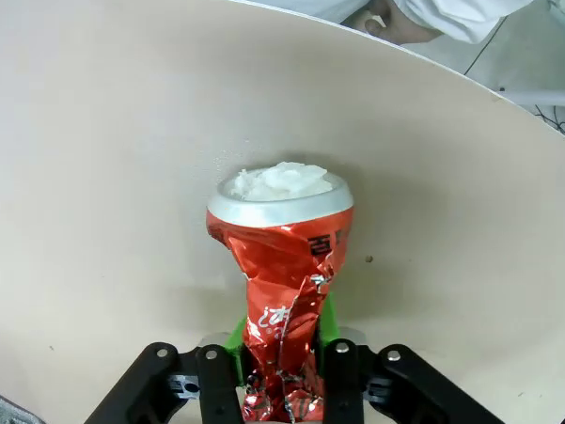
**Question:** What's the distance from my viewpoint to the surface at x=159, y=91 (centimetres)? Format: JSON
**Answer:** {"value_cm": 13.9}

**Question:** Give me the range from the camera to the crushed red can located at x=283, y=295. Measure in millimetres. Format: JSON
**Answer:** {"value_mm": 106}

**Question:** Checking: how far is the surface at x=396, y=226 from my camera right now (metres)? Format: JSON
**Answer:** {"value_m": 0.158}

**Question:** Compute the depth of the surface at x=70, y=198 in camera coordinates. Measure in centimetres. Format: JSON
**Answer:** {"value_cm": 15.0}

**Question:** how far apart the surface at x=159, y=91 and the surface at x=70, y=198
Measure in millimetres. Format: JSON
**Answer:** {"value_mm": 72}

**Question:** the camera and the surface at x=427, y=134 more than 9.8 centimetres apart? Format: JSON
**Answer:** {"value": true}

